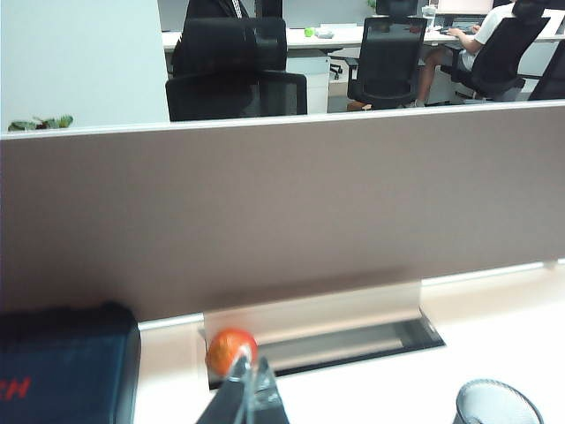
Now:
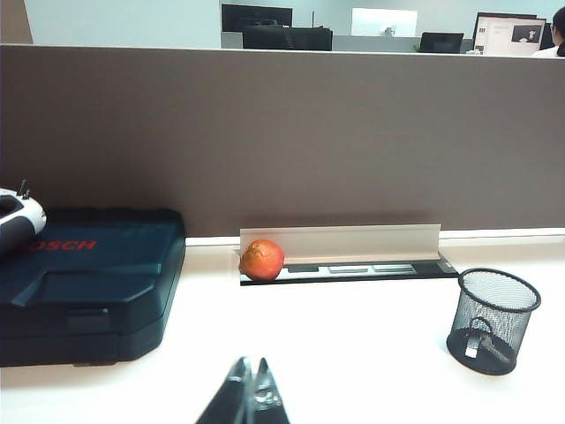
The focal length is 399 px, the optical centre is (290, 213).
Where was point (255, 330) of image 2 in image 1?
out of view
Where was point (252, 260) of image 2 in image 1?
[220, 360]
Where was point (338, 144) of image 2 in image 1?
[309, 212]
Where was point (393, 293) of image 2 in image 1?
[379, 381]
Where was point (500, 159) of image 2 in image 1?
[484, 208]
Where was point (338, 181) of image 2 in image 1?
[311, 248]
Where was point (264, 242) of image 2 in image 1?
[232, 333]
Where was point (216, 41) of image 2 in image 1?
[155, 18]
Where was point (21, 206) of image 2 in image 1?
out of view
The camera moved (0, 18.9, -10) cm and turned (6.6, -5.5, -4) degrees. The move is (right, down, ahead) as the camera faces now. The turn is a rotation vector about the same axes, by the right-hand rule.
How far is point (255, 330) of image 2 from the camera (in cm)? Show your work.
Match in image 1: out of view, so can't triangulate
Estimated depth ≈ 54.2 cm
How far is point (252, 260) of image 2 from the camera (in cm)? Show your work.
Match in image 1: (220, 360)
Lens distortion: small
With the camera's turn undone = (220, 360) rotated by (-6.6, 5.5, 4) degrees = (244, 408)
Parallax in y = 408 − 260 = 148 px
Pixels from centre = 408 − 213 = 195 px
Depth = (focal length × move down − pixels from centre × move ahead) / parallax = (399 × 18.9 − 195 × (-10)) / 148 = (7541.1 − (-1950)) / 148 = 9491.1 / 148 = 64.1 cm
